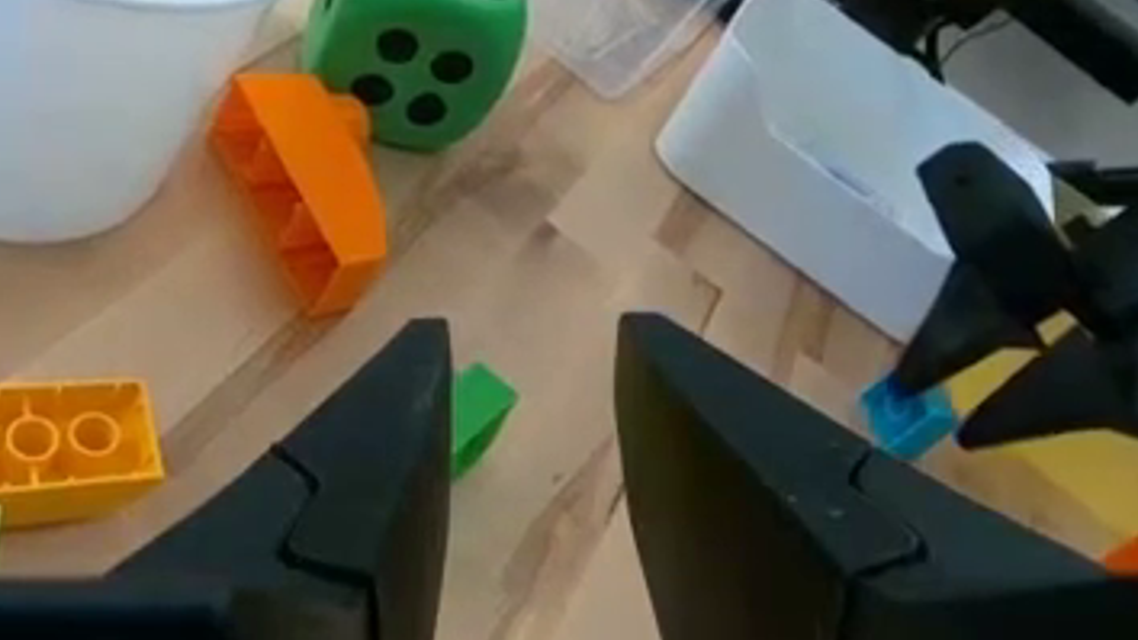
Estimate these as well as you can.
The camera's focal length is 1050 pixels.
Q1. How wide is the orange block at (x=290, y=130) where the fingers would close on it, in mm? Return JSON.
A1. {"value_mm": 46}

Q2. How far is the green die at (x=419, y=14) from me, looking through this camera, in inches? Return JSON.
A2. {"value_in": 16.5}

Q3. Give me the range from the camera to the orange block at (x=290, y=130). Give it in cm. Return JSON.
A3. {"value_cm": 39.2}

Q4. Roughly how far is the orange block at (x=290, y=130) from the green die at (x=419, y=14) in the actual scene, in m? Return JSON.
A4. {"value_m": 0.072}

